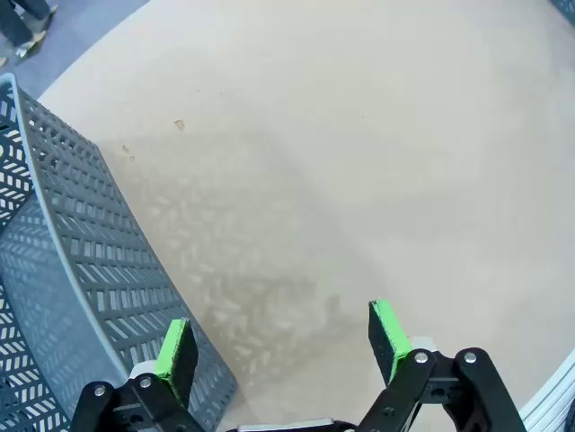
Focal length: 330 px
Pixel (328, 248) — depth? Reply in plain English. The camera sees pixel (328, 248) at a depth of 0.250 metres.
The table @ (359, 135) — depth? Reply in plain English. The camera sees the table @ (359, 135) at a depth of 0.260 metres.
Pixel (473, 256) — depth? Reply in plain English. The camera sees pixel (473, 256) at a depth of 0.236 metres.
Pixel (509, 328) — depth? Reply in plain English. The camera sees pixel (509, 328) at a depth of 0.223 metres.
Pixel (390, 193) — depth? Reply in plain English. The camera sees pixel (390, 193) at a depth of 0.251 metres.
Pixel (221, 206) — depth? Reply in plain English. The camera sees pixel (221, 206) at a depth of 0.263 metres.
